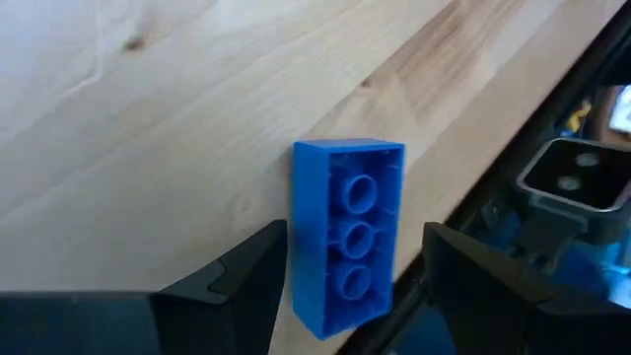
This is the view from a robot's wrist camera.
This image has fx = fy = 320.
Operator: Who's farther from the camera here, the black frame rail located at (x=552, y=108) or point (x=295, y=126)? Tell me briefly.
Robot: The black frame rail located at (x=552, y=108) lies farther out.
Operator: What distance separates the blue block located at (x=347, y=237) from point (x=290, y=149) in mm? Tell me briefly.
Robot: About 35 mm apart.
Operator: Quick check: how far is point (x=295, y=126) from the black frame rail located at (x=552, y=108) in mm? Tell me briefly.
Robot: Just about 182 mm.
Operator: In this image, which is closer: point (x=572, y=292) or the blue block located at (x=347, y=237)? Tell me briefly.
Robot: Point (x=572, y=292) is nearer the lens.
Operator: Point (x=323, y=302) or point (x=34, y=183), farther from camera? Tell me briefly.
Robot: My answer is point (x=323, y=302).
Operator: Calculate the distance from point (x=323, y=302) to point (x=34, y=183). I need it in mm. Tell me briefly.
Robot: ~82 mm
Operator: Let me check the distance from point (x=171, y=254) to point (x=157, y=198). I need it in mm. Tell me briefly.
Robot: Around 18 mm.
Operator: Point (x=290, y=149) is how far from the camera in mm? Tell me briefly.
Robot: Somewhere near 110 mm.
